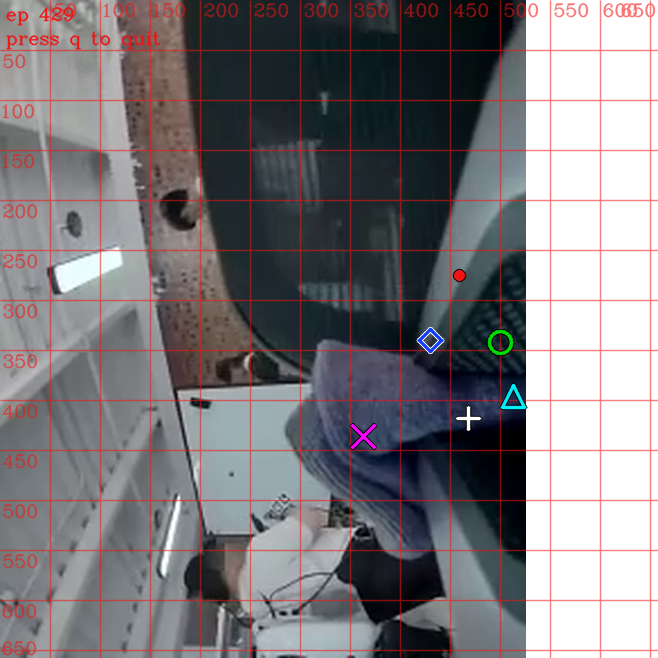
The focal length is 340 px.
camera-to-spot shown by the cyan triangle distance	7 centimeters.
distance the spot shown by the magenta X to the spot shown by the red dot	4 centimeters.
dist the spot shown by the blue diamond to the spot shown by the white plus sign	2 centimeters.
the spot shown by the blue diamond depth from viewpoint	7 centimeters.
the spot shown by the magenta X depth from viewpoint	7 centimeters.
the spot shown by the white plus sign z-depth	7 centimeters.
